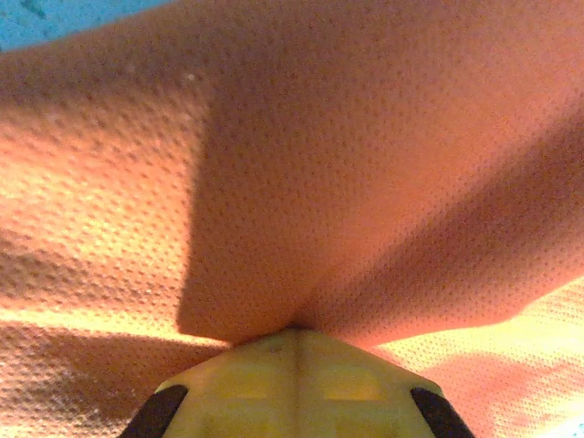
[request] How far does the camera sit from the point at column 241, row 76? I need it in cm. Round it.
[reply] 7 centimetres.
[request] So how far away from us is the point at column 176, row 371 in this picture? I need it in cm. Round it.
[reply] 9 centimetres.
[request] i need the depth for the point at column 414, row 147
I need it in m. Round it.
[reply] 0.08 metres.
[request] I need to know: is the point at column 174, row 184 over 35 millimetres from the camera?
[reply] Yes.
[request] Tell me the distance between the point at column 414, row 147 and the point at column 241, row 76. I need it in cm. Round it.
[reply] 4 centimetres.
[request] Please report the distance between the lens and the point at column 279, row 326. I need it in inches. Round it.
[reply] 3 inches.
